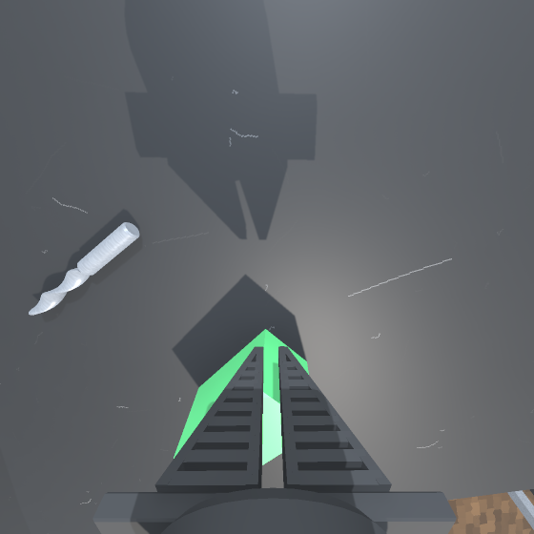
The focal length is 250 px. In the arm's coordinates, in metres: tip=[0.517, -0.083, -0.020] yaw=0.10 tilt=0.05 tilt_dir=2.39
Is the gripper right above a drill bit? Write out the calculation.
Drill bit: pixel (89, 265)
Going straight down, the gripper lands at: (273, 297)
Offset right in the picture: about -0.124 m
Offset up in the picture: about 0.030 m
Picture right, in the arm's axes = (cos(yaw), sin(yaw)) = (cos(0.10), sin(0.10)) = (0.995, 0.100)
Picture up, in the arm's axes = (-sin(yaw), cos(yaw)) = (-0.100, 0.995)
Move = offset right * picture right + offset up * picture up = -0.124 * (0.995, 0.100) + 0.030 * (-0.100, 0.995) = (-0.126, 0.017) m
New position = tip + move = (0.517, -0.083) + (-0.126, 0.017) = (0.391, -0.066) m
Distance to move = sqrt((-0.126)^2 + 0.017^2) = 0.127 m
Lined up (within 0.02 m)? 0.127 >= 0.02, so no
